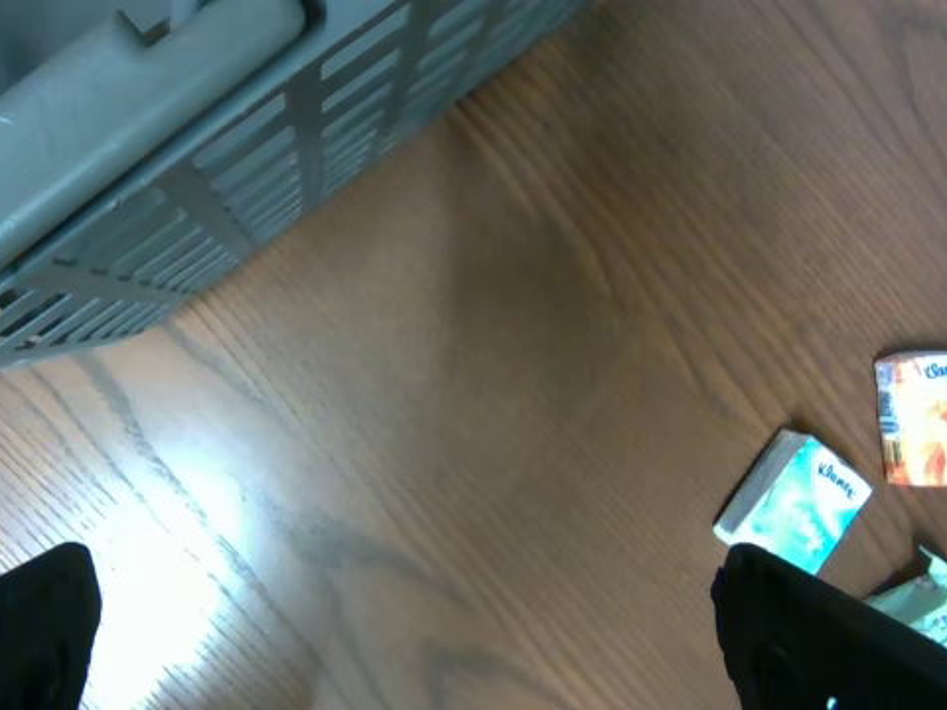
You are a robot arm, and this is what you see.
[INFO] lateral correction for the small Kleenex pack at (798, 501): Right
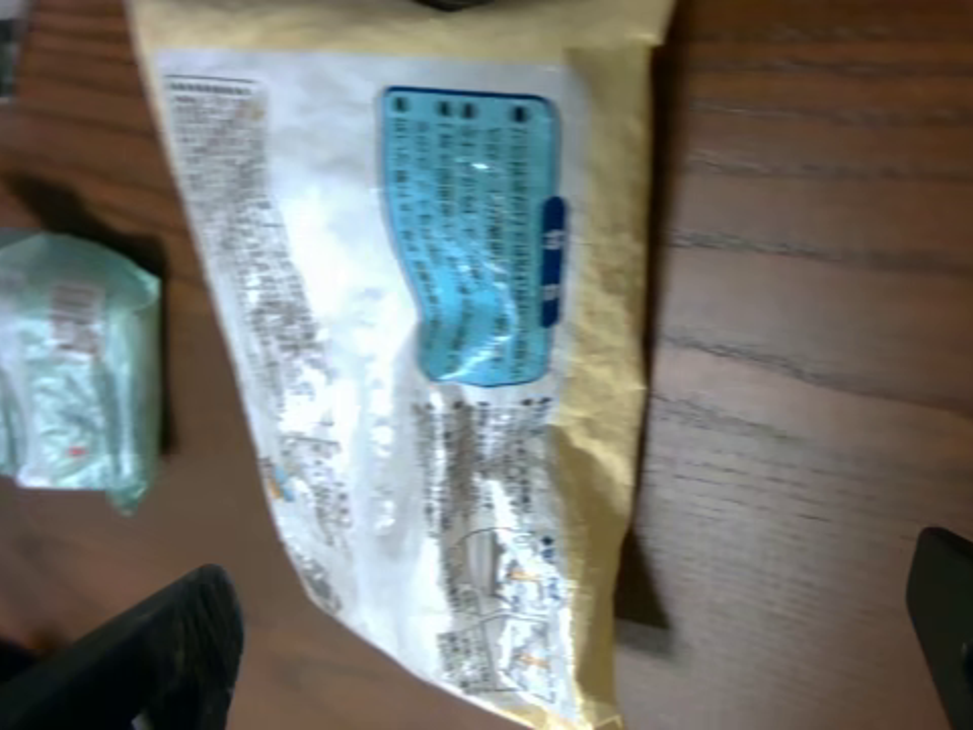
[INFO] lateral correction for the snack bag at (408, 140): Left
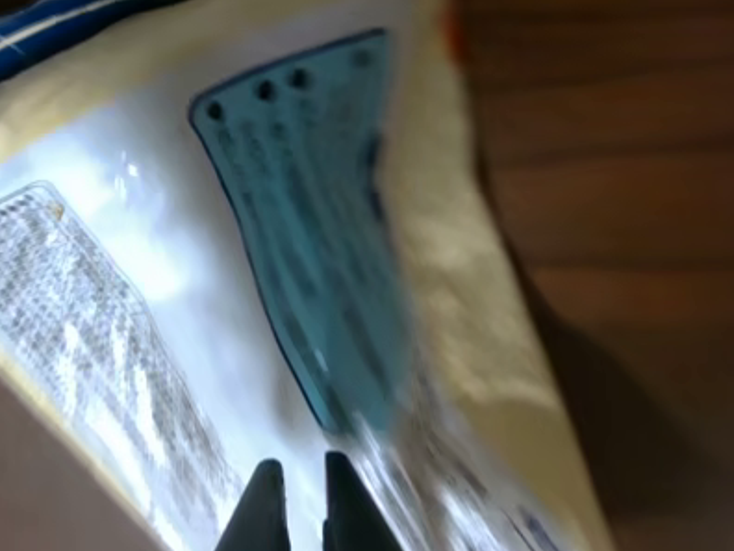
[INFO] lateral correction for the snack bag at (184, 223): Left
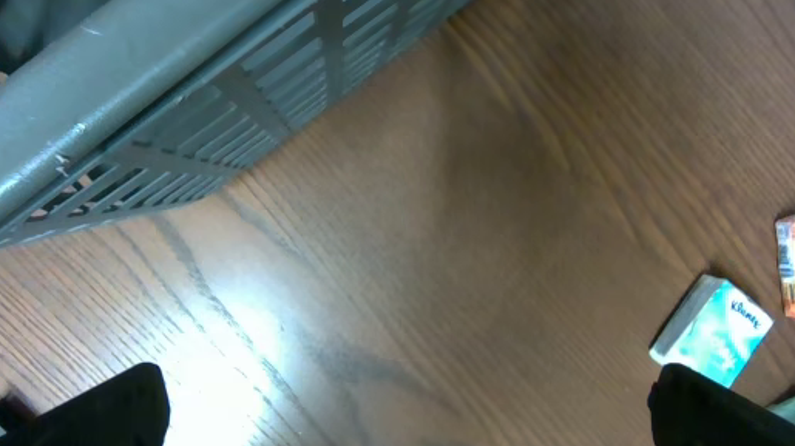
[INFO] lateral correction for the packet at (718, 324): Right
